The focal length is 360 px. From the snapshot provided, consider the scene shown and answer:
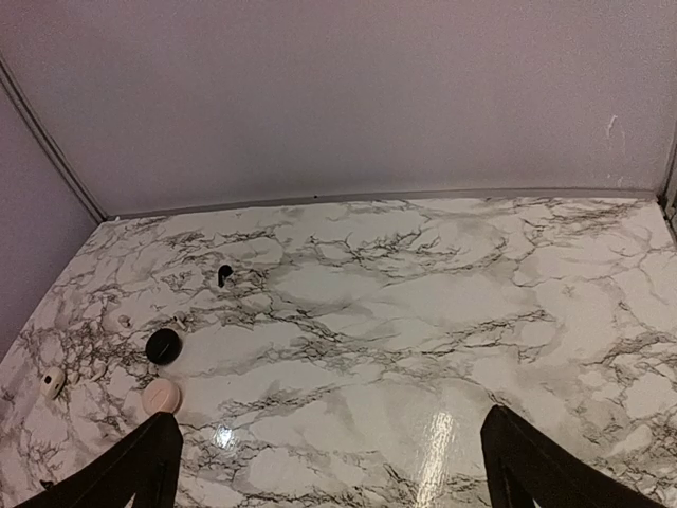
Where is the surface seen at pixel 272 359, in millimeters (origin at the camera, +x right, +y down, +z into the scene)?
(-59, 112, 366)

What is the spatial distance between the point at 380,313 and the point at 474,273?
10.8 cm

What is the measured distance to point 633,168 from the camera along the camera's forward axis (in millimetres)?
354

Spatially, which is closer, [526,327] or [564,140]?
[526,327]

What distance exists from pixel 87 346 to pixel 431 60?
631mm

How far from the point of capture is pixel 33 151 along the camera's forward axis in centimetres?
66.9

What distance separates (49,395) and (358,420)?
47.4 cm

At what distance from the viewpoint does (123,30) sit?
439mm

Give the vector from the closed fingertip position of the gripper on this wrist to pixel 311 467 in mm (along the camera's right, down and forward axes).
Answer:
(-16, 130, 178)

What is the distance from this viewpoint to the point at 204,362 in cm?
39.0

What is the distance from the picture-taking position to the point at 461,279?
0.361m

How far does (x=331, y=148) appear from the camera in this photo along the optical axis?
0.505 metres

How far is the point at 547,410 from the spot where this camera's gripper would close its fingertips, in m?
0.240

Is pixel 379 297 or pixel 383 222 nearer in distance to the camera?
pixel 379 297

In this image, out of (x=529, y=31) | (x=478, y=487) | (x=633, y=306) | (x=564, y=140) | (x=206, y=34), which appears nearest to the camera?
(x=478, y=487)

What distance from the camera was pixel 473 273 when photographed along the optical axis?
0.362 meters

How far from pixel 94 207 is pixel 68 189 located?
0.091 m

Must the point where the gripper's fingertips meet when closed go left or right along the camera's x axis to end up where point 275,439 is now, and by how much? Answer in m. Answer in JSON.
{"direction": "left", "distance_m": 0.050}

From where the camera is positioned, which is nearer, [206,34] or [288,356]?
[288,356]

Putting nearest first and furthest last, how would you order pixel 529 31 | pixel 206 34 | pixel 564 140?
pixel 529 31 < pixel 564 140 < pixel 206 34

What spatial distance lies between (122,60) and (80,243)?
538mm

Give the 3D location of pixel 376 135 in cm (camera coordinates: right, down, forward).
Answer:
(6.3, -15.3, 46.7)

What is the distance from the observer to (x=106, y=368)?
42.9 centimetres

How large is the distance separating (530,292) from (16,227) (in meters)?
0.991

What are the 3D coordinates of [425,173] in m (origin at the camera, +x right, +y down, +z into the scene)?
(0.133, -0.108, 0.484)

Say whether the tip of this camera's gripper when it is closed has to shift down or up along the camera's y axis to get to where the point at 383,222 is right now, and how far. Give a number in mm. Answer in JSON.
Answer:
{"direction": "up", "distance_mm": 89}

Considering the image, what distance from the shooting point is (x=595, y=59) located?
29.0 centimetres
